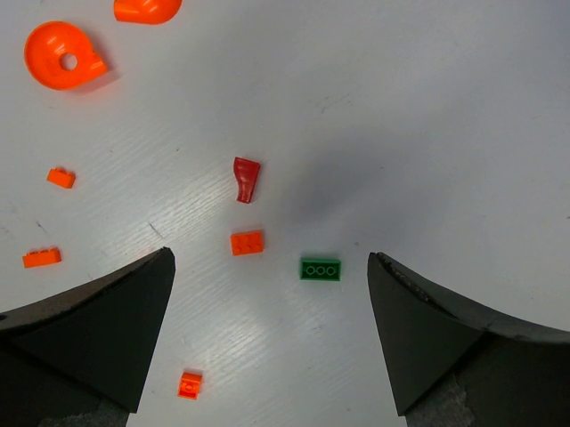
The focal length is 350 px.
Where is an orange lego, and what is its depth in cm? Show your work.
Location: (246, 244)
Edge pixels: (231, 245), (263, 240)
Apparent size = √((263 - 231)² + (245 - 240)²) = 32 px
Physical size ≈ 2.5 cm
Distance from the camera = focal length × physical size / apparent size = 350 × 2.5 / 32 = 27.3 cm
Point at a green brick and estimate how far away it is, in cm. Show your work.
Location: (313, 269)
Edge pixels: (300, 269), (339, 270)
Apparent size = √((339 - 300)² + (270 - 269)²) = 39 px
Physical size ≈ 3.1 cm
Distance from the camera = focal length × physical size / apparent size = 350 × 3.1 / 39 = 27.8 cm
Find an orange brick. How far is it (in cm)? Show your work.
Location: (60, 177)
Edge pixels: (49, 172), (73, 182)
Apparent size = √((73 - 49)² + (182 - 172)²) = 26 px
Physical size ≈ 1.9 cm
Distance from the camera = focal length × physical size / apparent size = 350 × 1.9 / 26 = 25.6 cm
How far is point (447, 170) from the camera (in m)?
0.283
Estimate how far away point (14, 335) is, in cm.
6.3
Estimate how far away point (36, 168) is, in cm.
26.6
